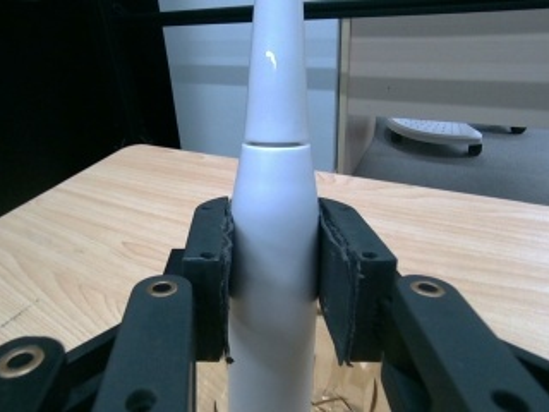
Is the camera more than 200 cm away from point (450, 43)?
Answer: no
I'd like the distance from the camera to point (371, 194).
Answer: approx. 36.6 cm
Give me the depth of point (407, 289).
Answer: approx. 7.2 cm
Relative to the camera, is point (105, 323) farther off than point (180, 315)?
Answer: yes
Estimate depth: point (311, 115).
Answer: approx. 141.0 cm
Check whether the distance from the camera to point (48, 122) exceeds 100 cm.
Answer: yes
